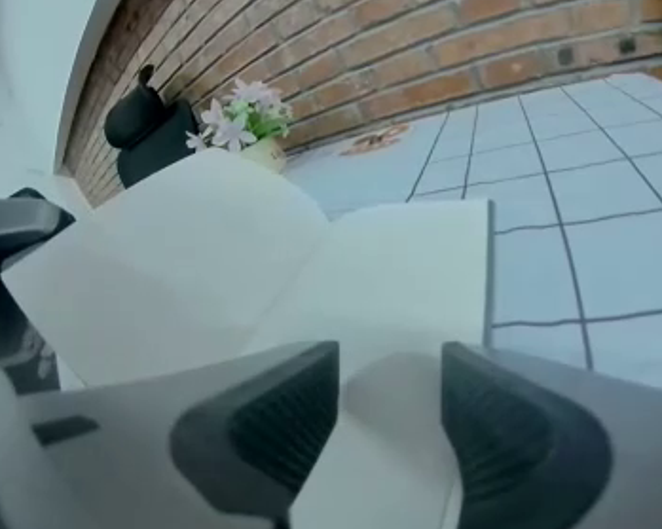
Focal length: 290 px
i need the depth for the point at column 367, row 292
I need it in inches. about 6.3 inches
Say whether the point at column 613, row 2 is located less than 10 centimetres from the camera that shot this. no
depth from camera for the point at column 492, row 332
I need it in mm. about 117 millimetres
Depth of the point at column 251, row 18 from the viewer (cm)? about 49.8 centimetres
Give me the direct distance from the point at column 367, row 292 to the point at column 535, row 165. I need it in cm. about 17.4 centimetres
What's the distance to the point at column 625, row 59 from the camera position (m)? about 0.222 metres
